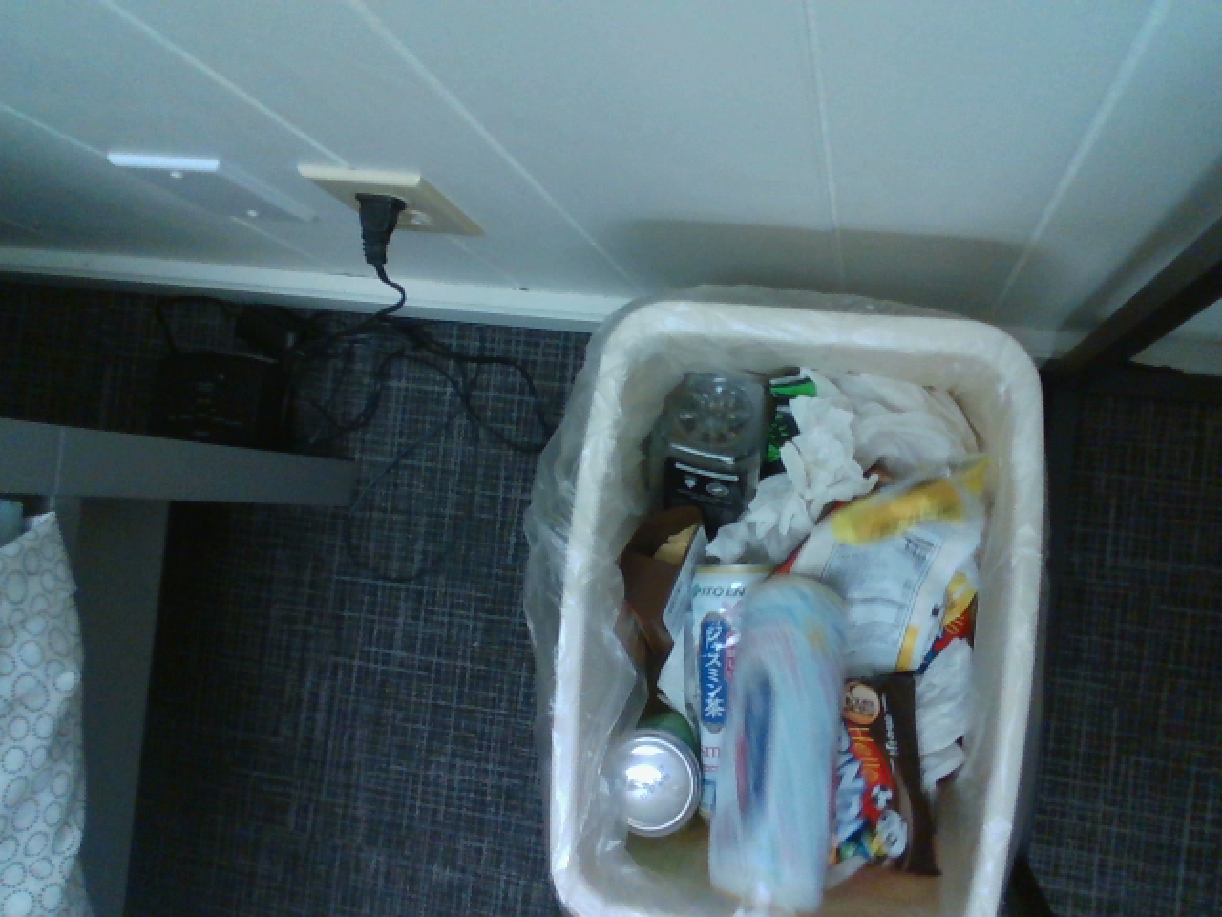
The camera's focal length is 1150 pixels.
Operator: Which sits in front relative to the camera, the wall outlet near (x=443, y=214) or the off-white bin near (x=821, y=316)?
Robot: off-white bin
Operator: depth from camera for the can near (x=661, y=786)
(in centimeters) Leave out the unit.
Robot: 69.3
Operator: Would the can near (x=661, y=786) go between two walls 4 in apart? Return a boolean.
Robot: true
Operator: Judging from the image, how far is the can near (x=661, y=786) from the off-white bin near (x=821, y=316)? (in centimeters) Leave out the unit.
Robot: 29.3
